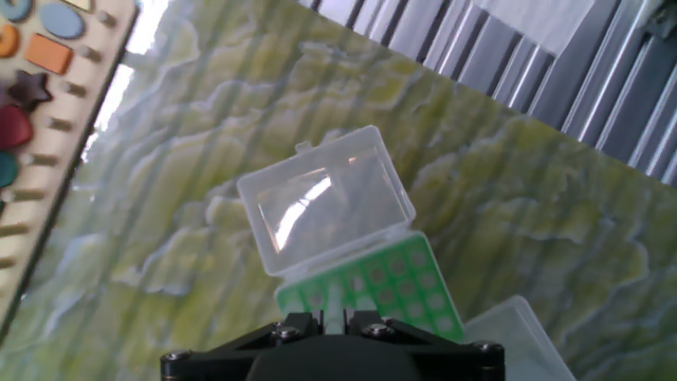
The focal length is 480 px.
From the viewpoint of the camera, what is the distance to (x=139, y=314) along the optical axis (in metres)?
0.496

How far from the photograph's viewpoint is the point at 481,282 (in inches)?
19.52

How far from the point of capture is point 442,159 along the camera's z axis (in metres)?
0.491

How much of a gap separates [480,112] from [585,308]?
0.230 metres

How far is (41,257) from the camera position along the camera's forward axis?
1.617 feet

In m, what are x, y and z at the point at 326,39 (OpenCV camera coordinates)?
(-0.016, -0.148, 0.486)

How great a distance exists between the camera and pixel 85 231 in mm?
492

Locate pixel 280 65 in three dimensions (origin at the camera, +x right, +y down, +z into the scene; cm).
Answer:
(-6.2, -12.3, 48.7)

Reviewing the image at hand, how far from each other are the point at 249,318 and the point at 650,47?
498 mm

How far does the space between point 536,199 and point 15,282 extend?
540 mm

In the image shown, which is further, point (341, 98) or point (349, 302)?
point (341, 98)

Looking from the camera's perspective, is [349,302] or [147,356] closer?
[349,302]

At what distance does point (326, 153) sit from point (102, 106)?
232 mm

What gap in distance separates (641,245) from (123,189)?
1.756 feet

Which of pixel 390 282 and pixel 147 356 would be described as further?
pixel 147 356

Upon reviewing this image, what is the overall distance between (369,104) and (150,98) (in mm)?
223

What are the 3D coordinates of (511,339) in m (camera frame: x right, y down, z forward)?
(0.175, 0.158, 0.495)

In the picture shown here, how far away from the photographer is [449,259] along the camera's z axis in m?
0.495

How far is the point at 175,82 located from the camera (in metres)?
0.487

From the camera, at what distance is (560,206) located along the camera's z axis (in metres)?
0.493

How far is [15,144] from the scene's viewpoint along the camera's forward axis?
1.545 feet
